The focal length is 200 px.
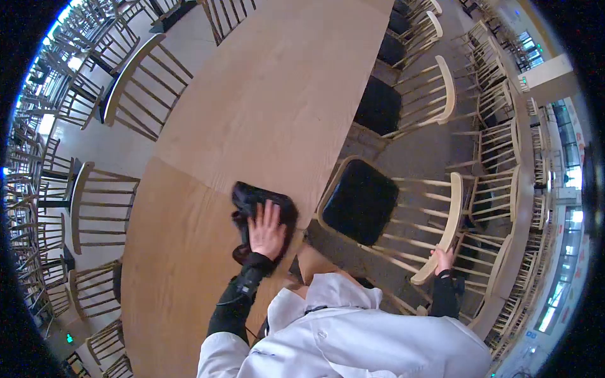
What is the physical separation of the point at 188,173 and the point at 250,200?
23.3 centimetres

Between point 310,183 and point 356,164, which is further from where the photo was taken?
point 356,164

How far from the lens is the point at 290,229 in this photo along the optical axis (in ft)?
1.878

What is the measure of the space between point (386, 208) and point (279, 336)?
85.6cm

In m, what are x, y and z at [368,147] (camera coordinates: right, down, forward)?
(0.348, -0.221, 0.981)

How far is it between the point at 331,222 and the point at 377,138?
20.36 inches

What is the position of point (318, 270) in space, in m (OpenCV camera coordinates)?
(0.068, 0.347, 0.784)

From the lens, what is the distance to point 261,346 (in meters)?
0.228

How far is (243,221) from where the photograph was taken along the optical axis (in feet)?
1.807

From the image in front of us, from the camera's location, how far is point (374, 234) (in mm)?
937

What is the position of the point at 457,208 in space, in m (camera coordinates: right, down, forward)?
(0.583, 0.070, 0.557)

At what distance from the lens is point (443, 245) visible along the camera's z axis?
0.553 metres

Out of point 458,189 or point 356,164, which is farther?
point 356,164

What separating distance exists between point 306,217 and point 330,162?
0.187 m

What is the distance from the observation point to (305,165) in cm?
59.1

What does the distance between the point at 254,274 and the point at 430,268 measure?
57.6cm

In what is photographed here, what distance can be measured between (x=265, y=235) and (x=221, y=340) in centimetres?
33.0

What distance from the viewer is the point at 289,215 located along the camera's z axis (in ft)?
1.884

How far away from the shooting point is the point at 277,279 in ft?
1.877

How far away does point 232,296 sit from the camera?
1.160 ft
